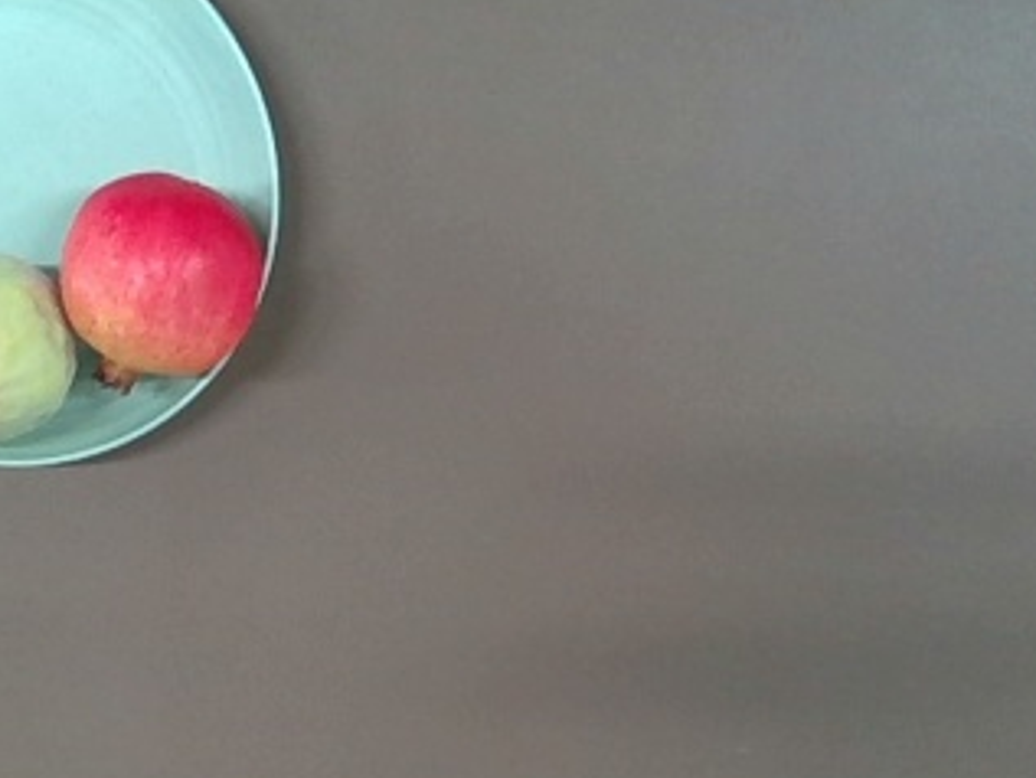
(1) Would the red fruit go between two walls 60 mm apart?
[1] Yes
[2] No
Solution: [2] No
